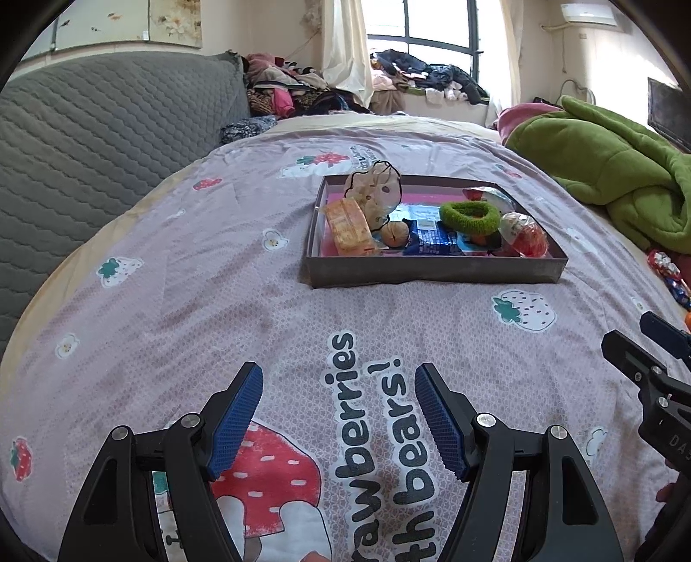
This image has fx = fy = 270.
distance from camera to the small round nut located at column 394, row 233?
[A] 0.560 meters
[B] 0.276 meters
[B]
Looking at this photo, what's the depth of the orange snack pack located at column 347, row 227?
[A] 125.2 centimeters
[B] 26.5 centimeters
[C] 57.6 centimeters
[B]
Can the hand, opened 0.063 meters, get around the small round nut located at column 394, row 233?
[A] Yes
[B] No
[A]
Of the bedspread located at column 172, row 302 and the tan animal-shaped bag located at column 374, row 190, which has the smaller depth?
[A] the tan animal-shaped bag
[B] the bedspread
[B]
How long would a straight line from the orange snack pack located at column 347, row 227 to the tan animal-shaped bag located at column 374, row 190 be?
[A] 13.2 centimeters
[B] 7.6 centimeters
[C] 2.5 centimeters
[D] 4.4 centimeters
[B]
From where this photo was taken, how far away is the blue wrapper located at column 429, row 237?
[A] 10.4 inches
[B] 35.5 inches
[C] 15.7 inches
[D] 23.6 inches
[A]
